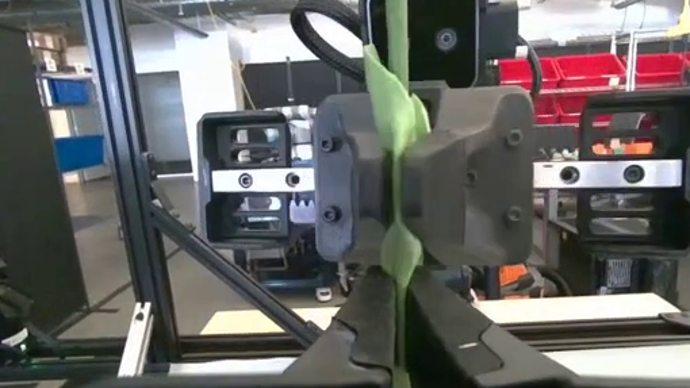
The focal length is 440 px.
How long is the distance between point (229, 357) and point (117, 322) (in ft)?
7.75

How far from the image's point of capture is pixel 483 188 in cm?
14.0

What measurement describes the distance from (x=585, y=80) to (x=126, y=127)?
4124 millimetres

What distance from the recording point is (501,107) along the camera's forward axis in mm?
141

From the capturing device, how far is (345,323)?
0.240 feet

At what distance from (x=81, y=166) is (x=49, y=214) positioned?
3.713 ft

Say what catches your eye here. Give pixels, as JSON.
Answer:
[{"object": "green stem", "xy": [394, 85]}]

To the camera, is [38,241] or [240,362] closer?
[240,362]

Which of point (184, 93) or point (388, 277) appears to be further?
point (184, 93)

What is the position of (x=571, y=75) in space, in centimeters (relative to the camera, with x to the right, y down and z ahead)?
(198.7, -104.3, 377.6)

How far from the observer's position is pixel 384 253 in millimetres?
98

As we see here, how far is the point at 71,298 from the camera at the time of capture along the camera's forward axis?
106.26 inches

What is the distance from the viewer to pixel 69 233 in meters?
2.76

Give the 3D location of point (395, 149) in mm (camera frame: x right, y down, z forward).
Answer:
(12, -10, 101)

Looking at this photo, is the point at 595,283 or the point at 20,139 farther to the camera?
the point at 20,139

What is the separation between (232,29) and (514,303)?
4745mm

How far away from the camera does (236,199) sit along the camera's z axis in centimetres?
18.3

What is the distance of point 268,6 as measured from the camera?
4648 millimetres
